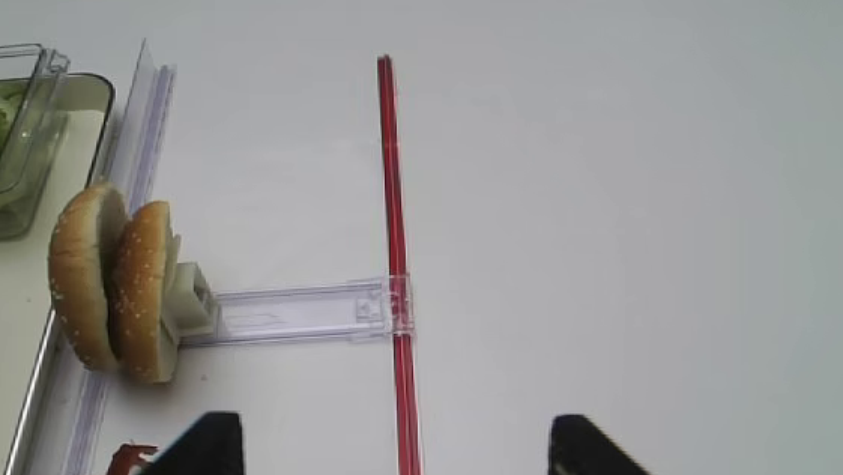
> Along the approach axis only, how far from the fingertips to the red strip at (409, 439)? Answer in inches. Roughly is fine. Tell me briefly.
To be level with the red strip at (409, 439), the gripper must still advance 8 inches.
